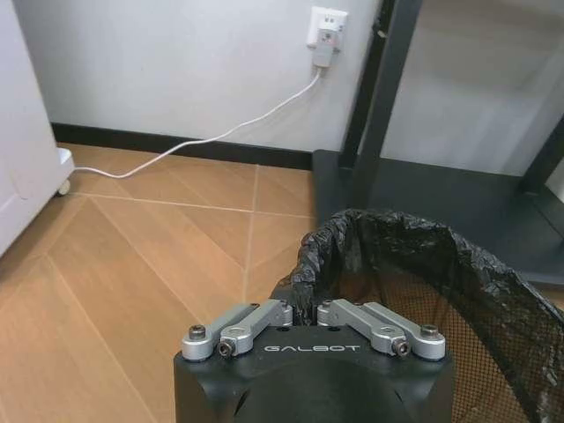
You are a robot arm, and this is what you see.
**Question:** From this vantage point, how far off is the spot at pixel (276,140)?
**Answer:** 1.018 m

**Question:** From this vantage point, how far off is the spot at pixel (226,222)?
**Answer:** 0.836 m

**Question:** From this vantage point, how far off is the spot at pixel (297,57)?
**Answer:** 0.872 m

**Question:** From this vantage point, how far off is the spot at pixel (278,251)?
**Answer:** 0.784 m

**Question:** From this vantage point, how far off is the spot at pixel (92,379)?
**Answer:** 0.517 m

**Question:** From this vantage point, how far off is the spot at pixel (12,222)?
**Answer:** 0.614 m

